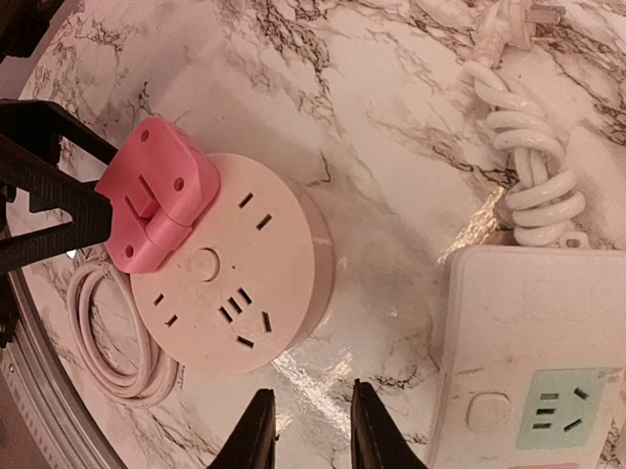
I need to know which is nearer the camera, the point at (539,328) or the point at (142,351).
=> The point at (539,328)
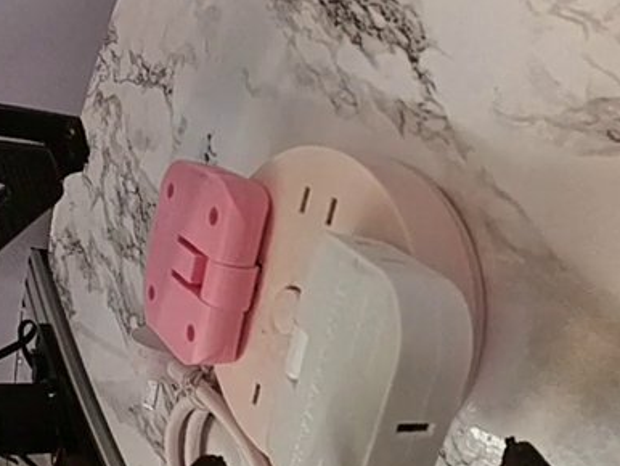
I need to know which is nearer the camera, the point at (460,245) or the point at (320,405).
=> The point at (320,405)
